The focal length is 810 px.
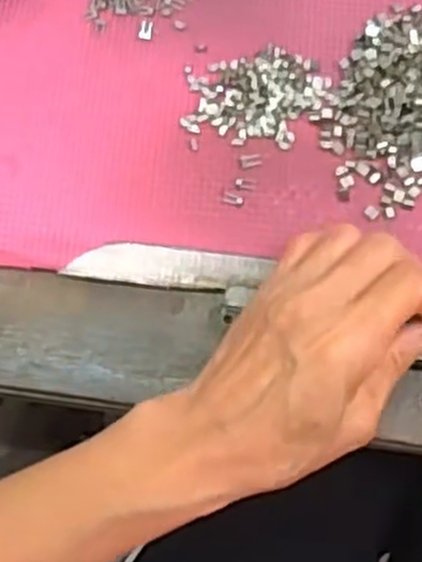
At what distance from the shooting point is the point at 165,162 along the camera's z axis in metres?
0.418

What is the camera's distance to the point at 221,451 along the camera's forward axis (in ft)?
1.079

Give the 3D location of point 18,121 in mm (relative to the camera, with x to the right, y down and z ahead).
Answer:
(-102, -85, 427)

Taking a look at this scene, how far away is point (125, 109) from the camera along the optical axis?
16.79 inches

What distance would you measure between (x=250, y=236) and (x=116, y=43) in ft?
0.434

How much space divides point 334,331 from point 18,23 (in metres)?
0.254

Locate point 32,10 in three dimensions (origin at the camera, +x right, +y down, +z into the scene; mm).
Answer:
(-99, -151, 440)

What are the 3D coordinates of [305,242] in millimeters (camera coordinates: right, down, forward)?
(43, -18, 364)

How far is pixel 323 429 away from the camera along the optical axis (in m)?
0.326

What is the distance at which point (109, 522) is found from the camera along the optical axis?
0.331 meters

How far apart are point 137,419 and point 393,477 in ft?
0.907

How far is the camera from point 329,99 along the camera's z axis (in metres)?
0.415

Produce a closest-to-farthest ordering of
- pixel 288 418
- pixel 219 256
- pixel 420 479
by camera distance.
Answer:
pixel 288 418 → pixel 219 256 → pixel 420 479

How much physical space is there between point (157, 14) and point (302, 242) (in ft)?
0.538

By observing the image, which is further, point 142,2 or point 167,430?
point 142,2

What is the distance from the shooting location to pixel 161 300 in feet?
1.360

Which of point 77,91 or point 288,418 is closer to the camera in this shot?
point 288,418

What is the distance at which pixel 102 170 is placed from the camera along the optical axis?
419mm

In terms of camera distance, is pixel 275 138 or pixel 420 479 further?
pixel 420 479

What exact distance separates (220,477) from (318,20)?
0.248 metres

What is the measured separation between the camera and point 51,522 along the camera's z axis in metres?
0.328

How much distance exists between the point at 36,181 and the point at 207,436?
0.170 metres

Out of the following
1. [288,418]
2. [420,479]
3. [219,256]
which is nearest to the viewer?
[288,418]
